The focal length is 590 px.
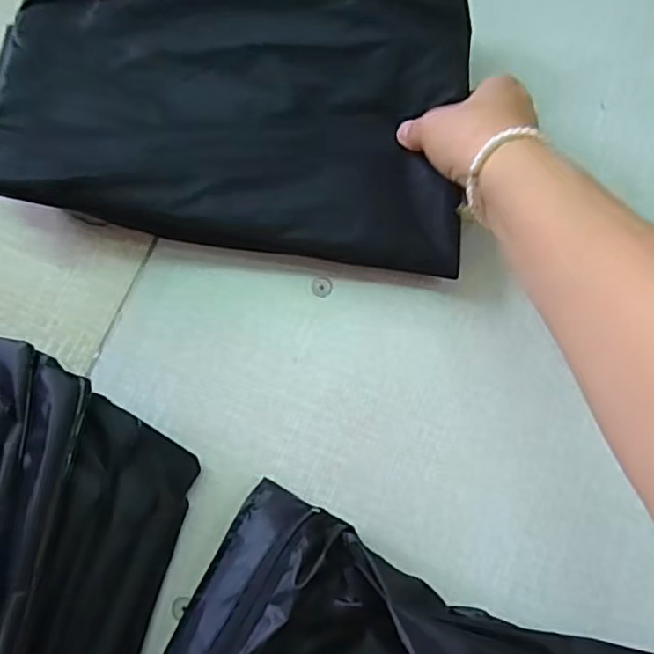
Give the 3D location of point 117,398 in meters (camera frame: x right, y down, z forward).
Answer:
(-0.135, 0.046, 0.378)

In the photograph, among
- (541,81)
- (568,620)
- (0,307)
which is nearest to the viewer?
(568,620)

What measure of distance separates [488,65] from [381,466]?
29.4 cm

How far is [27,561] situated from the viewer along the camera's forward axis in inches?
12.03

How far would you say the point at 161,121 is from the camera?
38.3 centimetres

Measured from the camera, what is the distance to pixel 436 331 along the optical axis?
0.40 m

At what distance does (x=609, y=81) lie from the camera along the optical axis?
0.44 metres

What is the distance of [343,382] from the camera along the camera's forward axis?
387 mm

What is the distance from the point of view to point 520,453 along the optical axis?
377 mm

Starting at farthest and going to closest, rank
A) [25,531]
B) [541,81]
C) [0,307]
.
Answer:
1. [541,81]
2. [0,307]
3. [25,531]

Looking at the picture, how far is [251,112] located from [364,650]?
1.107ft

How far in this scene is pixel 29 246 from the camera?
40.2cm

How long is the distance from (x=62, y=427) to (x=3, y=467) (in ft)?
0.13

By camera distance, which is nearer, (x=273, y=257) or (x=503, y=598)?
(x=503, y=598)

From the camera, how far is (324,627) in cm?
32.2

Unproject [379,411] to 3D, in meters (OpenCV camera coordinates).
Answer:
(0.034, 0.055, 0.383)

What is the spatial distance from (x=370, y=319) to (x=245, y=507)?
0.14 metres

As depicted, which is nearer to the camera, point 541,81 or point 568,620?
point 568,620

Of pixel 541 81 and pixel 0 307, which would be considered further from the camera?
pixel 541 81

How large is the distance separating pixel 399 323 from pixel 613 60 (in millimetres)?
254

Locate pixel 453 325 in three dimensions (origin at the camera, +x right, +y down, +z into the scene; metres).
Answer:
(0.084, 0.000, 0.397)

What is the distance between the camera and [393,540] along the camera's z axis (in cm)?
36.2

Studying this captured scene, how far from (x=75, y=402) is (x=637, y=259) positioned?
11.12 inches
